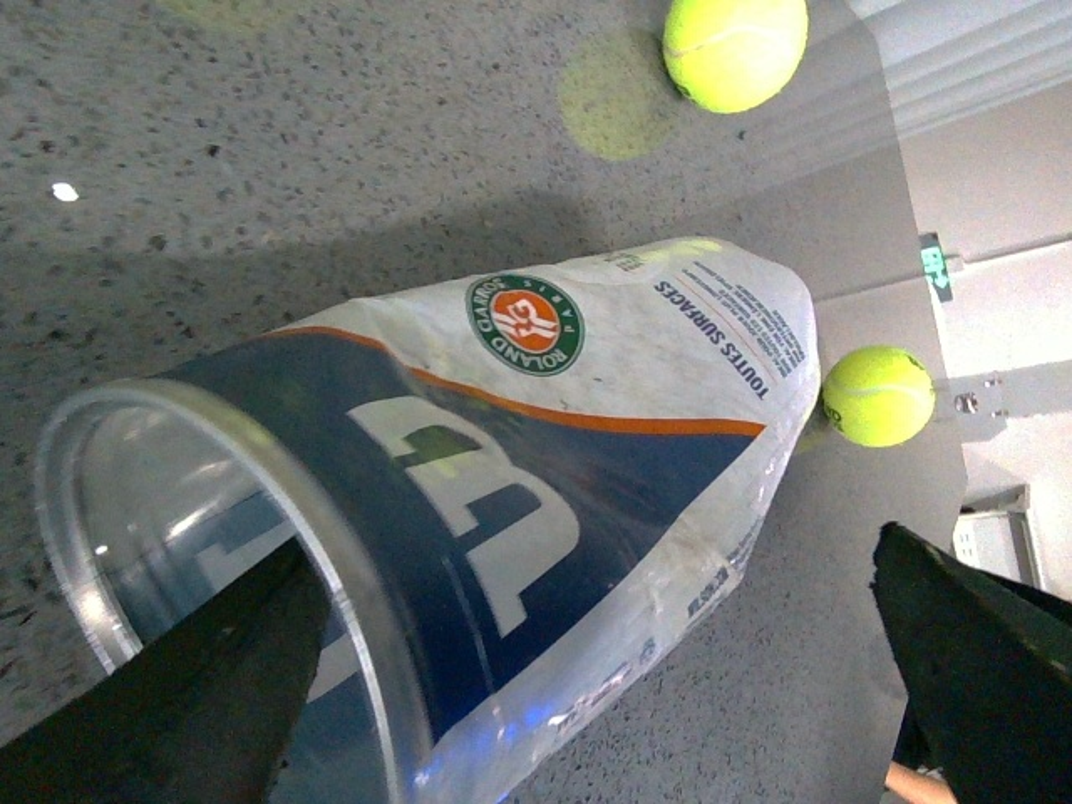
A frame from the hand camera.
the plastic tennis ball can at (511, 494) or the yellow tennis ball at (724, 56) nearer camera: The plastic tennis ball can
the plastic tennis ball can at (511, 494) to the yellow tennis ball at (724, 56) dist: 28.5 cm
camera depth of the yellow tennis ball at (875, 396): 42.2 cm
